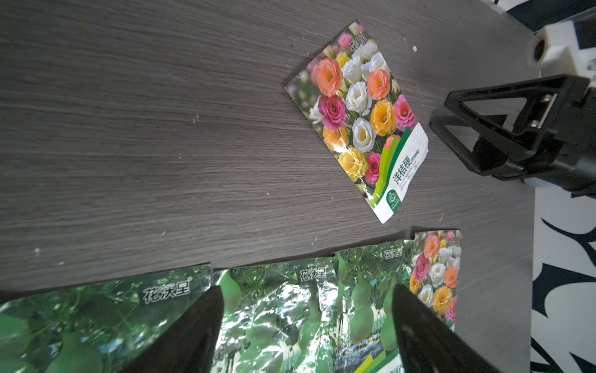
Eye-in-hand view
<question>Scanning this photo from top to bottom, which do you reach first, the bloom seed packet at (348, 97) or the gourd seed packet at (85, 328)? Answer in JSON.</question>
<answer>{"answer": "the bloom seed packet"}</answer>
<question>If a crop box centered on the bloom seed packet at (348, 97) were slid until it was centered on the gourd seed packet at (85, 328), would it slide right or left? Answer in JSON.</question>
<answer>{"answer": "left"}</answer>
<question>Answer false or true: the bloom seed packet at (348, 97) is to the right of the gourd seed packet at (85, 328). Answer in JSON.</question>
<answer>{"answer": "true"}</answer>
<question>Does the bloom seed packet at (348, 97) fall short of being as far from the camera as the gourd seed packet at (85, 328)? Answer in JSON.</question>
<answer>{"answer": "no"}</answer>
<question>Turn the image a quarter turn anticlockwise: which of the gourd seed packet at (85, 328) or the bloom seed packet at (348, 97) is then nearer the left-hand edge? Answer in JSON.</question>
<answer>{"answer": "the bloom seed packet"}</answer>
